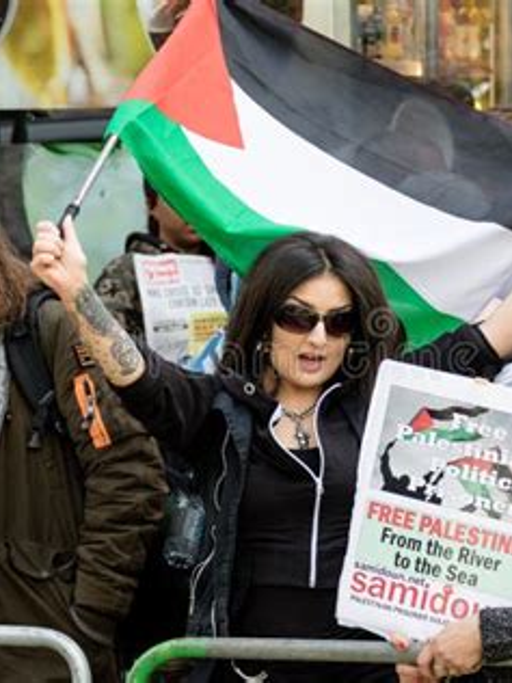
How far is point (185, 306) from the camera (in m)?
7.148
